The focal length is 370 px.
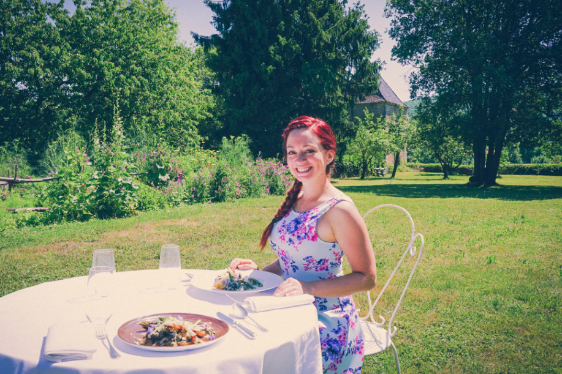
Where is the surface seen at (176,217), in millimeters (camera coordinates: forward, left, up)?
(9655, 2789, -812)

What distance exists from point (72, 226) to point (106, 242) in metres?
1.77

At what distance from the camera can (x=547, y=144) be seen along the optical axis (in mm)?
25128

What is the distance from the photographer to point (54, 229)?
8042mm

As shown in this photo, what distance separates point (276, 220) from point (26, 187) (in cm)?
1251

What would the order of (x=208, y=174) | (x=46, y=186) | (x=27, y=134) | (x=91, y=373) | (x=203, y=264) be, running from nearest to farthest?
(x=91, y=373)
(x=203, y=264)
(x=46, y=186)
(x=208, y=174)
(x=27, y=134)

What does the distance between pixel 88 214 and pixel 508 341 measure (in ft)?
29.6

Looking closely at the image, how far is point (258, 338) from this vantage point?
133 centimetres

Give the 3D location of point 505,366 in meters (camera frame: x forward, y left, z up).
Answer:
(3.61, -2.16, -1.73)

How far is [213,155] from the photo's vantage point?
15828mm

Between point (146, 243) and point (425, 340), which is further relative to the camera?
point (146, 243)

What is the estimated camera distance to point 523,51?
21104 millimetres

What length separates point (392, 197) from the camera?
16303mm

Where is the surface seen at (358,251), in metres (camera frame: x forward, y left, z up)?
(1.96, -0.41, -0.34)

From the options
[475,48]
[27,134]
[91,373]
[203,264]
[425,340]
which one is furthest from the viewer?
[27,134]

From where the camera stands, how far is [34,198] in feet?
33.8

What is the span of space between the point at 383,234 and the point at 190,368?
8284 millimetres

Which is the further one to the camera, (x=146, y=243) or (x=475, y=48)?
(x=475, y=48)

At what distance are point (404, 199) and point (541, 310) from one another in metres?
10.9

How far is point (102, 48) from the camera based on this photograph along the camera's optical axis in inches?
1024

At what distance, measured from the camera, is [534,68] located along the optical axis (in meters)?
21.2

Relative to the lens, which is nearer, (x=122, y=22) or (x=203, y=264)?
(x=203, y=264)

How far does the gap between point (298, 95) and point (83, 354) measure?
23922 millimetres
